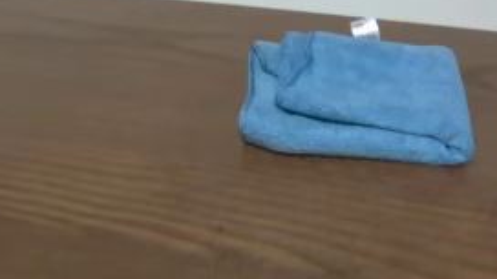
Input: What is the depth value of the blue cloth?
Output: 417 mm.
Input: I'm curious how wide the blue cloth is.
Output: 155 mm.
